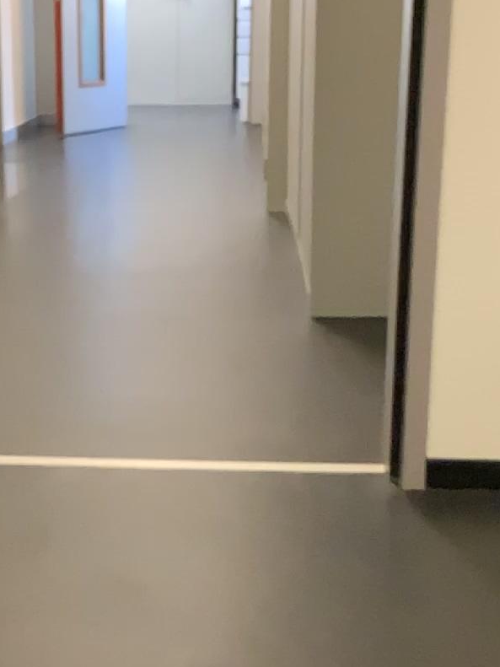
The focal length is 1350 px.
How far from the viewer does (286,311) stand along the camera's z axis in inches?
137

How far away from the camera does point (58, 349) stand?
306 centimetres

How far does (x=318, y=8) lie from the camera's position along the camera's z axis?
3403 millimetres

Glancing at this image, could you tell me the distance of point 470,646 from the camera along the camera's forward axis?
5.33 feet

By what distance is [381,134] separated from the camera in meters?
3.37

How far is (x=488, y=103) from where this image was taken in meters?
2.05

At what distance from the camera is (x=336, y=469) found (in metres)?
2.25

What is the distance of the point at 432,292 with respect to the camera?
2.11m

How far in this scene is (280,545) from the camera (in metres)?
1.92
